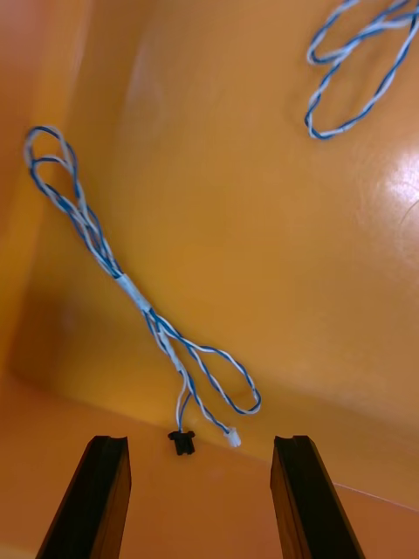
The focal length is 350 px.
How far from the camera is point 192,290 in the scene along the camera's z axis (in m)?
0.146

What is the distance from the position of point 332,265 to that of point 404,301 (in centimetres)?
3.6

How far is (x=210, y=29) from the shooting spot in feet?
0.380

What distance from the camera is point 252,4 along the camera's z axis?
113mm

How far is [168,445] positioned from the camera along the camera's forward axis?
16.6 centimetres

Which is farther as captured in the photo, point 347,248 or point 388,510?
point 388,510

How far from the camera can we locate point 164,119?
0.125 metres

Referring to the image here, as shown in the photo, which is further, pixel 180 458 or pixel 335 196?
pixel 180 458

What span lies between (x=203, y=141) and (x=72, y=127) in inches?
1.94

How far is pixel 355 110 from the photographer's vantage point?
122mm

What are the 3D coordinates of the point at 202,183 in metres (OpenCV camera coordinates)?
(0.000, -0.037, 0.132)

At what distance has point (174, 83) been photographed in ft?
0.399

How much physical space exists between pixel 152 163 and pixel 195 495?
139mm

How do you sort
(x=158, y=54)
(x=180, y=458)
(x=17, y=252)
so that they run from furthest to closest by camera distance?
1. (x=180, y=458)
2. (x=17, y=252)
3. (x=158, y=54)

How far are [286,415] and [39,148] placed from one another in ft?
0.513

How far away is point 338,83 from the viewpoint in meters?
0.119

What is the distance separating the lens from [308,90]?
120mm

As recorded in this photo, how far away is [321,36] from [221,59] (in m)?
0.034

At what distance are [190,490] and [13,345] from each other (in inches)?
4.06

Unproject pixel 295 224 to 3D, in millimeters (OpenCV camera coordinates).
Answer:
(37, -21, 135)

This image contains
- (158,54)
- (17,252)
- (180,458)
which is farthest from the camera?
(180,458)

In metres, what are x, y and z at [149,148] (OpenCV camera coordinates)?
(-0.020, -0.049, 0.129)
